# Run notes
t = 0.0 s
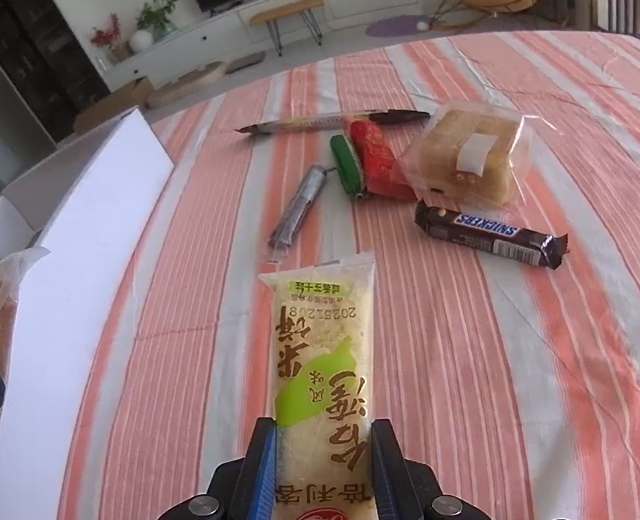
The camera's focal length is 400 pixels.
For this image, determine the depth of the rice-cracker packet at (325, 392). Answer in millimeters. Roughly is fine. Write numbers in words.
One hundred ten millimetres
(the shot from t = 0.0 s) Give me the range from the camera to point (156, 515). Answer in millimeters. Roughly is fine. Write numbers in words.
One hundred ninety-one millimetres
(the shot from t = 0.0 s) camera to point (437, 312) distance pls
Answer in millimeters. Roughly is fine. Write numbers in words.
Two hundred thirty-four millimetres
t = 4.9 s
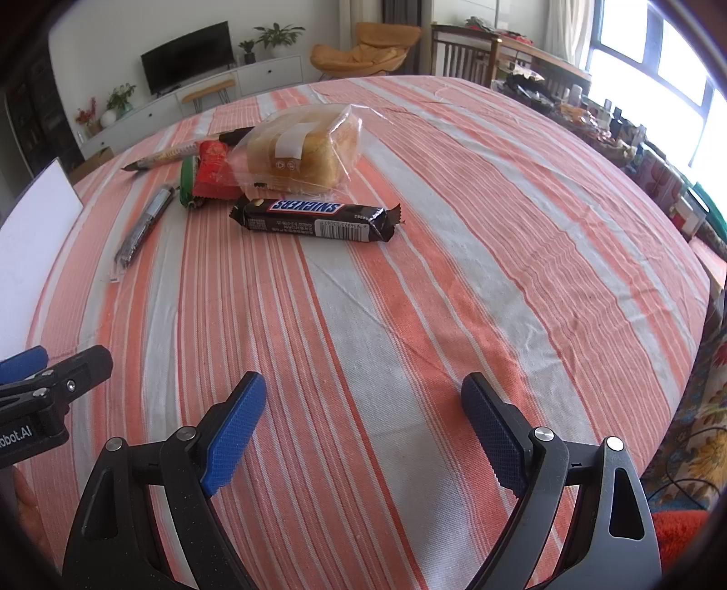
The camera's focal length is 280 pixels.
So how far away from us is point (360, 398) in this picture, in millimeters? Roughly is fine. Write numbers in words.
One hundred fourteen millimetres
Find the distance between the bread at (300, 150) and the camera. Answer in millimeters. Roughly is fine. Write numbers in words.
One hundred fifty-eight millimetres
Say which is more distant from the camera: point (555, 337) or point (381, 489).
Point (555, 337)
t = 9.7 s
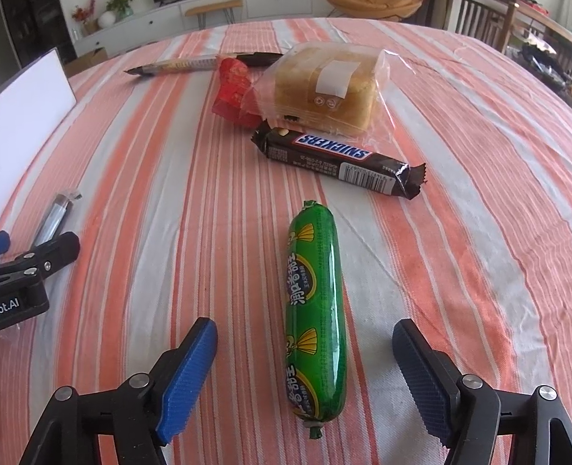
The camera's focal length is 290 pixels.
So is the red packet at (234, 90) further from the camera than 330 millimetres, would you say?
No
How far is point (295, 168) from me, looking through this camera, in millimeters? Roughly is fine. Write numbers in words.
One hundred seventy-seven millimetres
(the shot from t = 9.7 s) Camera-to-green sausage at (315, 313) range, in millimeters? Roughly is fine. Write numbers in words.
One hundred millimetres
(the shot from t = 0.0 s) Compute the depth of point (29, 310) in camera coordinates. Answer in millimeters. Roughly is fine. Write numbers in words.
Two hundred forty-one millimetres
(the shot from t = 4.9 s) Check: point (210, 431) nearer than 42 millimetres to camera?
No
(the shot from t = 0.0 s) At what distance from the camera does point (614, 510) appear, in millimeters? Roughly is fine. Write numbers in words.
One hundred twenty-four millimetres
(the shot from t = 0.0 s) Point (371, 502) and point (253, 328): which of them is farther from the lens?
Point (253, 328)
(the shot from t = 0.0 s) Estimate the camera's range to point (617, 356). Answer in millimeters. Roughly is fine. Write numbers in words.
One hundred seventy-six millimetres
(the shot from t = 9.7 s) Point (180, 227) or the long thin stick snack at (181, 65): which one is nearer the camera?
Point (180, 227)
